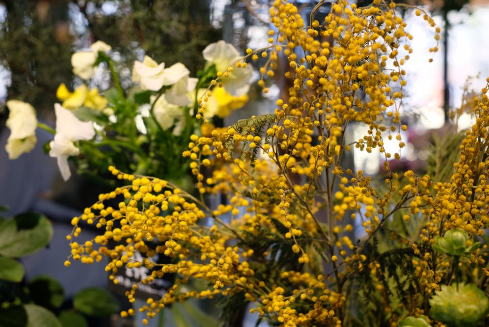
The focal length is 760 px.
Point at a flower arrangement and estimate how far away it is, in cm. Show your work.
Position in the image: (129, 113)
Opposite edges: (8, 145), (248, 86)
Apparent size = √((248 − 8)² + (145 − 86)²) = 247 px
Actual size ≈ 25.9 cm
Distance = focal length × actual size ÷ apparent size = 760 × 25.9 ÷ 247 = 79.7 cm
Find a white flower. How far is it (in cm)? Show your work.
Position in the image: (68, 137)
Opposite edges: (63, 178), (72, 112)
Apparent size = √((72 − 63)² + (178 − 112)²) = 67 px
Actual size ≈ 6.7 cm
Distance = focal length × actual size ÷ apparent size = 760 × 6.7 ÷ 67 = 76.0 cm
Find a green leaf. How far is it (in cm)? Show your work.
Position in the image: (96, 302)
Opposite edges: (73, 298), (118, 305)
Apparent size = √((118 − 73)² + (305 − 298)²) = 46 px
Actual size ≈ 5.6 cm
Distance = focal length × actual size ÷ apparent size = 760 × 5.6 ÷ 46 = 92.5 cm
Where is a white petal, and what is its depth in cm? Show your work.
Position in the image: (72, 125)
Opposite edges: (54, 111), (91, 138)
Apparent size = √((91 − 54)² + (138 − 111)²) = 46 px
Actual size ≈ 4.5 cm
Distance = focal length × actual size ÷ apparent size = 760 × 4.5 ÷ 46 = 74.3 cm
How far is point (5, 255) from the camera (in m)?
0.836
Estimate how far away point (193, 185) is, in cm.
80.2
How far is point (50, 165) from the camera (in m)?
1.010
